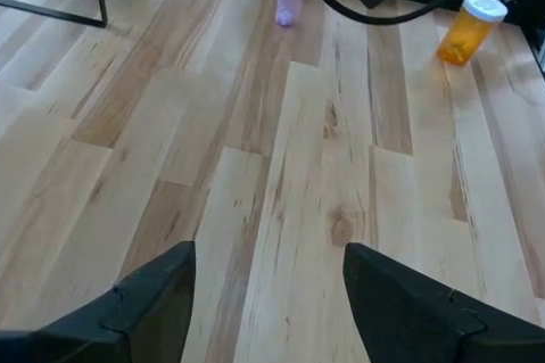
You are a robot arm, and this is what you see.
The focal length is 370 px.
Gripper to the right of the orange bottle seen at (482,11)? No.
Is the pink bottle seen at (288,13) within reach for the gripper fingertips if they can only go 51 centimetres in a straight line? Yes.
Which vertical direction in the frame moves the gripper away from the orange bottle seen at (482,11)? down
